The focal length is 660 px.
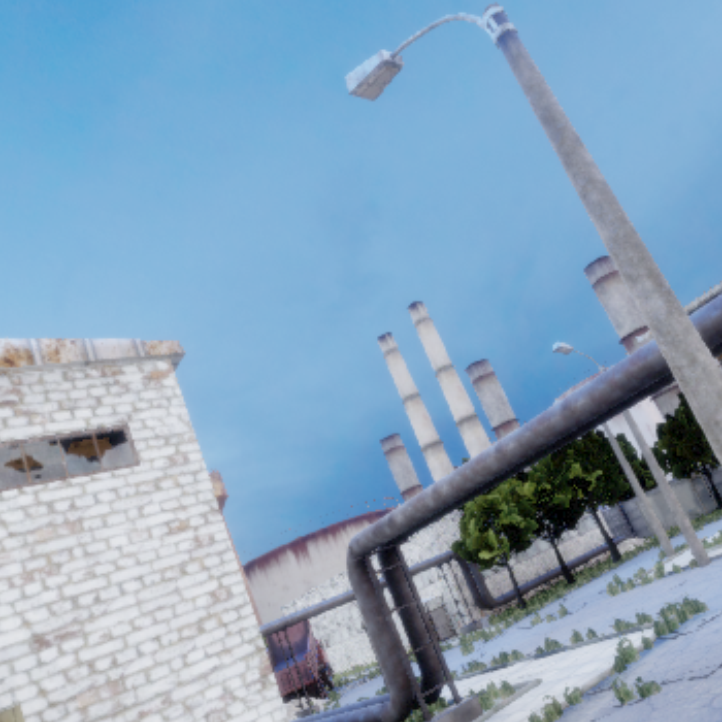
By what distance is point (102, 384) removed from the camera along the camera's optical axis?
636 inches

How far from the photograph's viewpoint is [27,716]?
40.4 ft

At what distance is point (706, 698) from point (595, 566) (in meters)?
40.5

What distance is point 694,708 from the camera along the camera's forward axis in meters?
9.64

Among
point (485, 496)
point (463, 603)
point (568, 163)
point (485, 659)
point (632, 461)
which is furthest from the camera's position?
point (632, 461)

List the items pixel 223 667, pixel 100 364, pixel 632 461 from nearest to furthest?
pixel 223 667, pixel 100 364, pixel 632 461

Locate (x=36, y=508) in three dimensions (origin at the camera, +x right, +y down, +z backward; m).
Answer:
(-6.37, 3.02, -14.16)

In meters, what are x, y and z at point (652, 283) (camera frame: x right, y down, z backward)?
(2.93, -0.76, -6.26)

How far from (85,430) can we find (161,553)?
3227mm

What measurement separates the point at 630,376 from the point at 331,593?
5218 centimetres

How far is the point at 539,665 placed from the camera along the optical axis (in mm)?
19523

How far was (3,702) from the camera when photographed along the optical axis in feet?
40.3

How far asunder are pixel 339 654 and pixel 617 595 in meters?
36.3

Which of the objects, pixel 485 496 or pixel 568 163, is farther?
pixel 485 496

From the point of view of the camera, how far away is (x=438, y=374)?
72010 mm

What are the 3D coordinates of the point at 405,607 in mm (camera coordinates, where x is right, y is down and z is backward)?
(1271, 6506, -17017)

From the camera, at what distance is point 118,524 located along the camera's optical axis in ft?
48.2

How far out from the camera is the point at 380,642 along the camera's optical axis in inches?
639

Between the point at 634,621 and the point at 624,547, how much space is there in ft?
105

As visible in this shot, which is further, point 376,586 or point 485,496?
point 485,496

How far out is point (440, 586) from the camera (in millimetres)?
45617

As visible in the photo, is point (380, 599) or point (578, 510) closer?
point (380, 599)

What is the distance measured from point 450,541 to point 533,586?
21.8 feet
